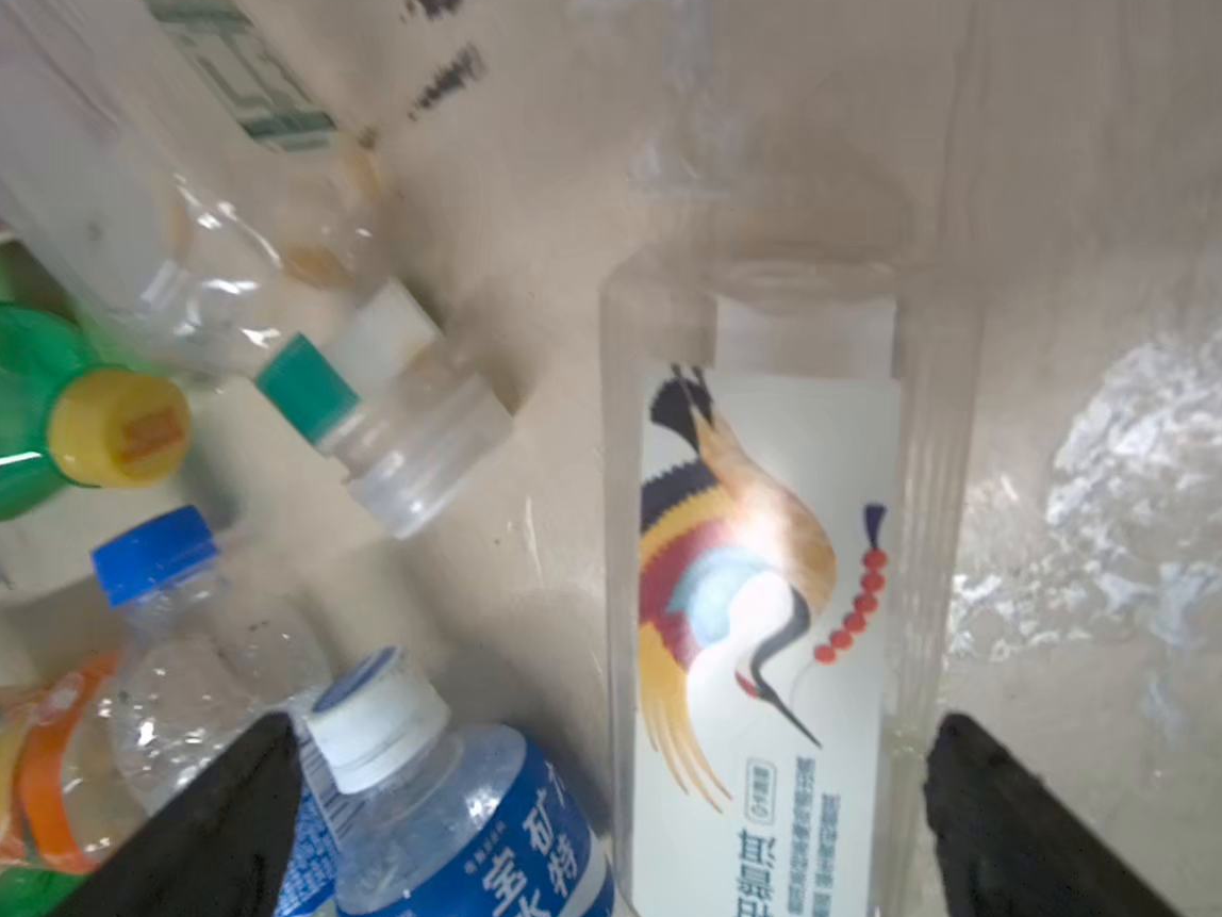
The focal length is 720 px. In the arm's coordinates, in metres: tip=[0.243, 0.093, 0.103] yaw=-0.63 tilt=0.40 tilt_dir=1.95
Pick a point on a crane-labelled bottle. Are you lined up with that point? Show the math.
Crane-labelled bottle: at (769, 616)
Spot straight below the gripper: (697, 598)
Offset right in the picture: about 0.013 m
Offset up in the picture: about -0.001 m
Picture right, in the arm's axes = (cos(yaw), sin(yaw)) = (cos(-0.63), sin(-0.63)) = (0.808, -0.589)
Picture up, in the arm's axes = (-sin(yaw), cos(yaw)) = (0.589, 0.808)
Move = offset right * picture right + offset up * picture up = 0.013 * (0.808, -0.589) + (-0.001) * (0.589, 0.808) = (0.010, -0.008) m
New position = tip + move = (0.243, 0.093) + (0.010, -0.008) = (0.253, 0.085) m
Length of the move = sqrt(0.010^2 + (-0.008)^2) = 0.013 m
Lined up (within 0.02 m)? 0.013 < 0.02, so yes
